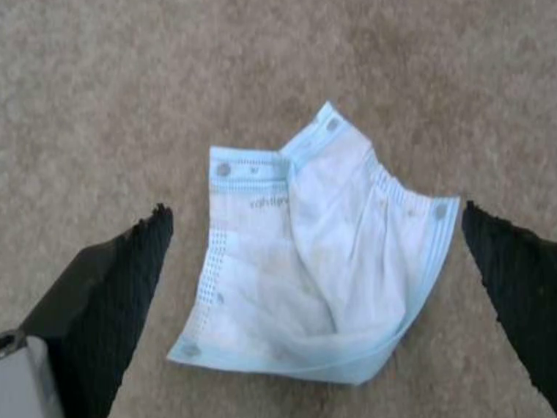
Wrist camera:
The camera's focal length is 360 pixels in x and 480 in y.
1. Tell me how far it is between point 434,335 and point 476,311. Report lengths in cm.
2.4 cm.
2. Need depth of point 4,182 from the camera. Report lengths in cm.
21.0 cm.
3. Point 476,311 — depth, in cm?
17.0 cm.
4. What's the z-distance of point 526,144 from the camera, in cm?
20.0 cm.
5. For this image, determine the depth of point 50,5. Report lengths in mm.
241 mm.
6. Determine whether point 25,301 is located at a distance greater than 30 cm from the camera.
No.
